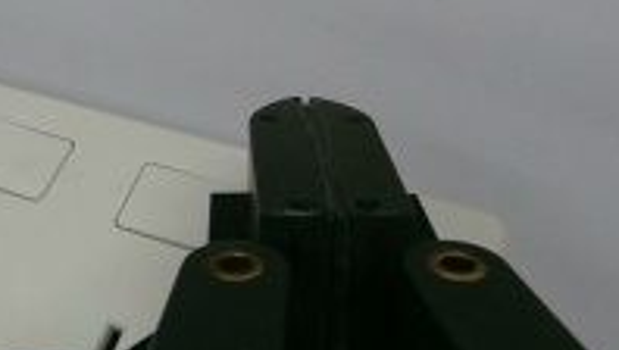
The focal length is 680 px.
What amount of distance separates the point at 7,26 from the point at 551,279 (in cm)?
14.6

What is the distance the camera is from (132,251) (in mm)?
112

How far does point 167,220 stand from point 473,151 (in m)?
0.075

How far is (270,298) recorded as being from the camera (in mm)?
67

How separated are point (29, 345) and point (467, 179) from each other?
0.310ft

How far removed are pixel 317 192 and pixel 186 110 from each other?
85 mm

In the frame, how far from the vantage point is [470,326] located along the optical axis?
0.065m

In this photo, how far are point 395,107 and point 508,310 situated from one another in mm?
100

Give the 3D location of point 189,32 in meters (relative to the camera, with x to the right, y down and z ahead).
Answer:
(-0.032, -0.037, 0.175)

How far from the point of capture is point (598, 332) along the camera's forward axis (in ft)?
0.442

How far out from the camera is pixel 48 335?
0.104 meters

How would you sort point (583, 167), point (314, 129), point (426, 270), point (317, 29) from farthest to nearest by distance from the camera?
point (317, 29), point (583, 167), point (314, 129), point (426, 270)

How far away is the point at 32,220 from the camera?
0.115 m

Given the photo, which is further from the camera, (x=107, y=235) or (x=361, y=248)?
(x=107, y=235)

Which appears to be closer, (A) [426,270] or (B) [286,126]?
(A) [426,270]

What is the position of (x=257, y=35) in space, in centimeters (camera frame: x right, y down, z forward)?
(-1.4, -3.6, 17.4)

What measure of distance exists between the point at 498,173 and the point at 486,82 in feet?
0.086

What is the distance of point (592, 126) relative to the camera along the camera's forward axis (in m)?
0.161

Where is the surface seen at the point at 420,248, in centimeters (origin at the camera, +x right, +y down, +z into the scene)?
(1.2, 0.8, 7.6)

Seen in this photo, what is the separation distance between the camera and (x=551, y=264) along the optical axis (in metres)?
0.142

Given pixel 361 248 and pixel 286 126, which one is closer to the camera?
pixel 361 248

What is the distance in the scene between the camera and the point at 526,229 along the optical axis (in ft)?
0.480

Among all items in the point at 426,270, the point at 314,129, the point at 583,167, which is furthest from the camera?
the point at 583,167
